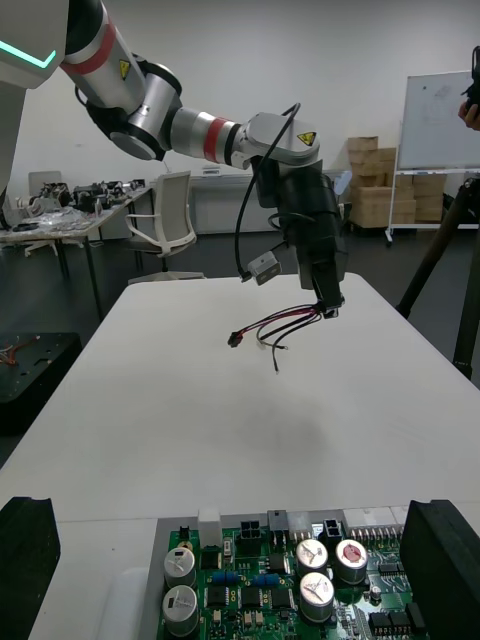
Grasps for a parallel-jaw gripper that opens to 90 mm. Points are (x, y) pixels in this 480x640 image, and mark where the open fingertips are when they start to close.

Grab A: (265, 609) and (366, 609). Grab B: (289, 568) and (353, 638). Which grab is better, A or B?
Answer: A

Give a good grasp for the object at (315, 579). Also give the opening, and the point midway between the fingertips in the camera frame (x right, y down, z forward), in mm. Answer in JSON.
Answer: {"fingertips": [[266, 585], [370, 622]], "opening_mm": 56, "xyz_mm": [44, 152, 210]}

